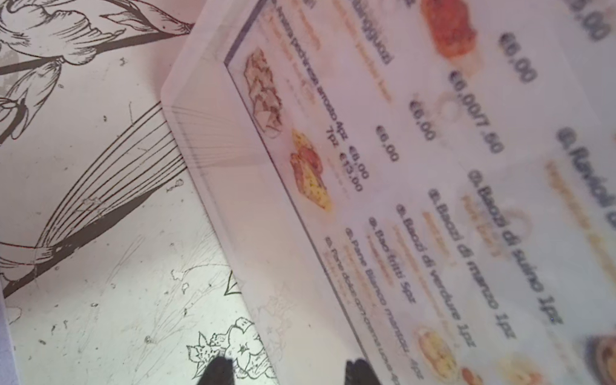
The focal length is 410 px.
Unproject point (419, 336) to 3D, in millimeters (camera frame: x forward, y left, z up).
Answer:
(122, -32, -38)

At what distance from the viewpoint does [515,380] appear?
10.3cm

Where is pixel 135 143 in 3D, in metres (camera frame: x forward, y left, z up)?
(0.205, 0.089, 0.025)

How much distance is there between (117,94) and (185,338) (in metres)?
0.120

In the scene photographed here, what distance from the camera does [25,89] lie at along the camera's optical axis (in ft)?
0.633

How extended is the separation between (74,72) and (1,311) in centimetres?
10.9

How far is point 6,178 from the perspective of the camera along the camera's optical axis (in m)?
0.186

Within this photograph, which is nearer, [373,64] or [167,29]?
[373,64]

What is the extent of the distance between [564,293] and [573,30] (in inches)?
1.89

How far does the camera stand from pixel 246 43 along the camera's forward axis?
13.6 centimetres

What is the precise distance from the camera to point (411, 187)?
105 millimetres

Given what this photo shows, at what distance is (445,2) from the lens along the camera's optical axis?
0.081 m

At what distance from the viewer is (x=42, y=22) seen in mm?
199

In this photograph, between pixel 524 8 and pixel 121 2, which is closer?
pixel 524 8

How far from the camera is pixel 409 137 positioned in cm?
10.0

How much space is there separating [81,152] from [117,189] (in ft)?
0.081

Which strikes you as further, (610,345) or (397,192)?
(397,192)

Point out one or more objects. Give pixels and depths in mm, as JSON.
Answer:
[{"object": "white menu", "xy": [579, 148], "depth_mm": 73}]
